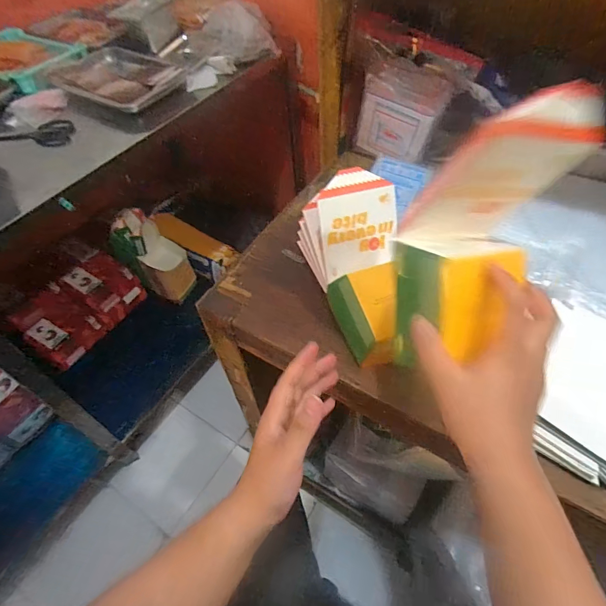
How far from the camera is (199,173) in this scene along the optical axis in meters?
0.99

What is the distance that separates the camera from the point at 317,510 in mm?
1051

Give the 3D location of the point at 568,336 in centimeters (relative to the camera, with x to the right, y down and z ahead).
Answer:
(32.6, 4.2, 49.1)

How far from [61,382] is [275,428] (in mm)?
1092

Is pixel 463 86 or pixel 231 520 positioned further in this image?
pixel 463 86

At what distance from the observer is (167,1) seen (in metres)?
0.91

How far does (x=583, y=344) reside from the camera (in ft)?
1.59

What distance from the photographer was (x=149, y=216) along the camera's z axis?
1123mm

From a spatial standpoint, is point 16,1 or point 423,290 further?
point 16,1

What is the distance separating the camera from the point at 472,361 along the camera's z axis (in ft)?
0.96

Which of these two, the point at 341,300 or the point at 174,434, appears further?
the point at 174,434

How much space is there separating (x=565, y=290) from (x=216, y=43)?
898 millimetres

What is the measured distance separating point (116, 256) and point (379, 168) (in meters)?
0.86

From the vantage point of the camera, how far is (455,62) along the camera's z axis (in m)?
0.57

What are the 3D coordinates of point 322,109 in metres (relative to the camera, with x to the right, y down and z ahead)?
(0.031, -0.312, 0.644)

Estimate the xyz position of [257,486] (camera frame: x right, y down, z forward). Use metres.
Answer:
(-0.037, 0.149, 0.326)

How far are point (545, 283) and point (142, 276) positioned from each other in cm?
109.7

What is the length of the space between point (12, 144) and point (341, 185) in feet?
2.26

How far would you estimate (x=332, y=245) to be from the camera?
49.6 centimetres

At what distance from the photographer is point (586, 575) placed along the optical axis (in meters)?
0.27

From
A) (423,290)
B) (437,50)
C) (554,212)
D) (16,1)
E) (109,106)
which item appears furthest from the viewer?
(16,1)

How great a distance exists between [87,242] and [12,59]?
450 mm

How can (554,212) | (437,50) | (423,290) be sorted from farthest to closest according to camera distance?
(554,212)
(437,50)
(423,290)
